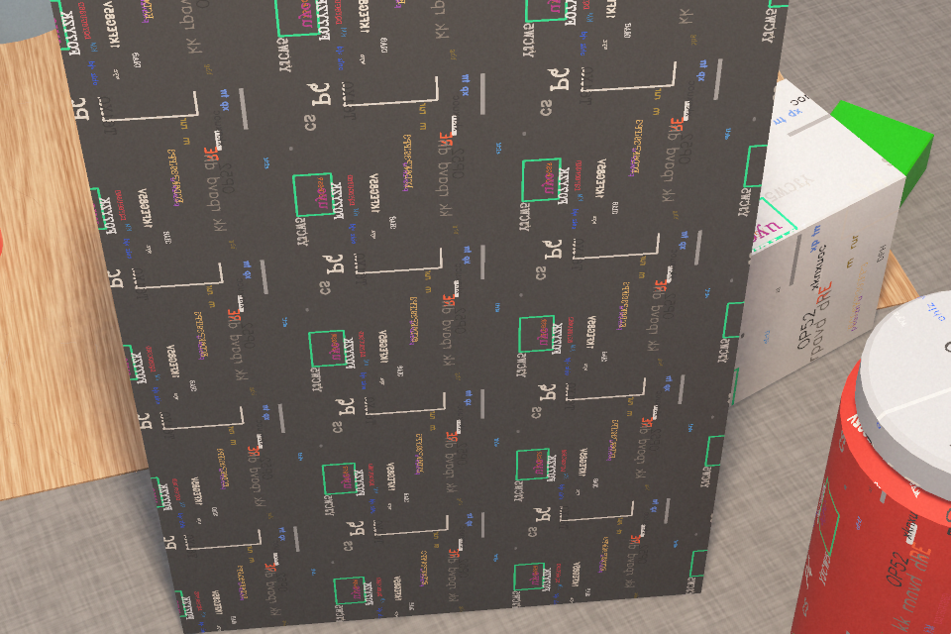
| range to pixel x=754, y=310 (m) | 0.679 |
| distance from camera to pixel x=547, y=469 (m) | 0.597 |
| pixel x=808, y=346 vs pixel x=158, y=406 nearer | pixel x=158, y=406 |
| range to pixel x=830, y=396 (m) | 0.720 |
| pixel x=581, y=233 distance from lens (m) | 0.520 |
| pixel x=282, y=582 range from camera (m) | 0.629 |
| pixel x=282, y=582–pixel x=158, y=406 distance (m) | 0.100 |
